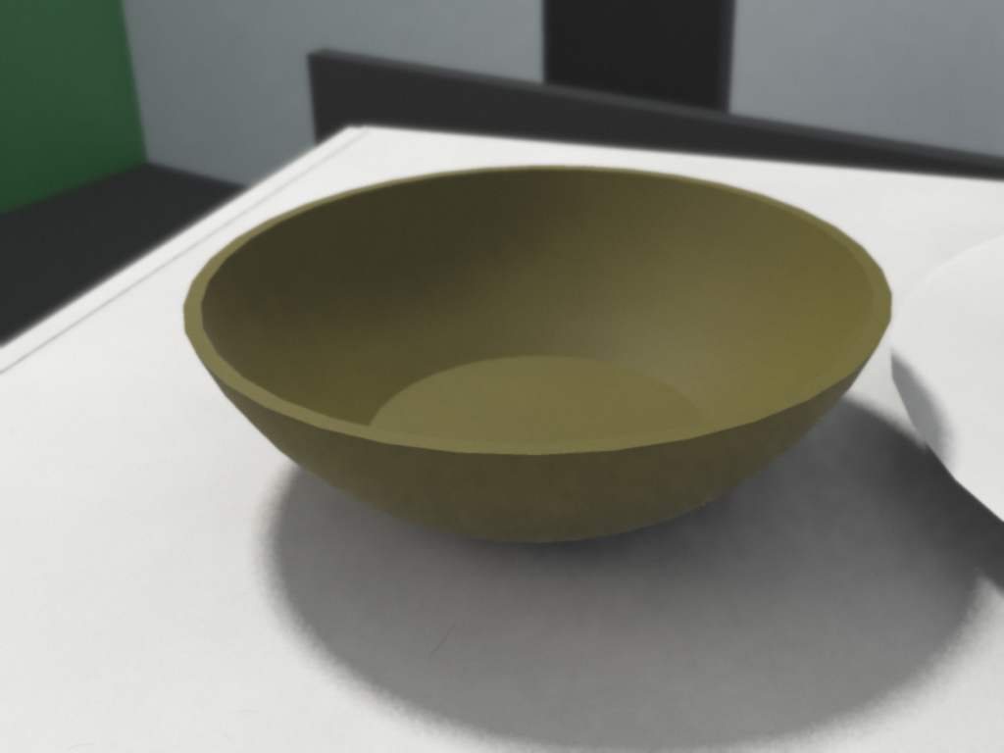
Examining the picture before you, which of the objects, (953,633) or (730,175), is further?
(730,175)

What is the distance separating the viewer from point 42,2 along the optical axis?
3684 mm

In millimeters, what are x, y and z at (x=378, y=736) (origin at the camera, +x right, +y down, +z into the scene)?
(-17, 49, 174)

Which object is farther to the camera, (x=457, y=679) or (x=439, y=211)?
(x=439, y=211)

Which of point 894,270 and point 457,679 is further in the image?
point 894,270

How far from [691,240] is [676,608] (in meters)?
0.092

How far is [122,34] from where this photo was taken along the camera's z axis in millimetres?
3934

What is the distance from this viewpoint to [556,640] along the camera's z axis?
19.1 cm

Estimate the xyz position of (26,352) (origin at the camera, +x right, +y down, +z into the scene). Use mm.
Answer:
(-105, -5, 281)

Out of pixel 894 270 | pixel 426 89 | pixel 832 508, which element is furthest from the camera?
pixel 426 89

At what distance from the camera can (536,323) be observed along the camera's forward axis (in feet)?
0.881

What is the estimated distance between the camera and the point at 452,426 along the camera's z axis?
0.789ft

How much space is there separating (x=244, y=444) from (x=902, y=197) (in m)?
0.204

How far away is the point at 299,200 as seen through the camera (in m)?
0.365

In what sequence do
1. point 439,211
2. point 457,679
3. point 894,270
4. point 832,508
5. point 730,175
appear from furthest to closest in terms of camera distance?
point 730,175 → point 894,270 → point 439,211 → point 832,508 → point 457,679

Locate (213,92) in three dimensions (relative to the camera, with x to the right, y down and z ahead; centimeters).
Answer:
(-86.4, -85.0, 382.6)

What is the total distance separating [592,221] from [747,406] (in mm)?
60

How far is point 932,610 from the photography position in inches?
7.67

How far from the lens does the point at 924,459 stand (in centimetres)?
23.3

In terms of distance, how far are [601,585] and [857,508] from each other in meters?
0.050

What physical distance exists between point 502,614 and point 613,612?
1.7 cm

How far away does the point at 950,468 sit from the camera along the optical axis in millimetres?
201

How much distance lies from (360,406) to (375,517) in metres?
0.030
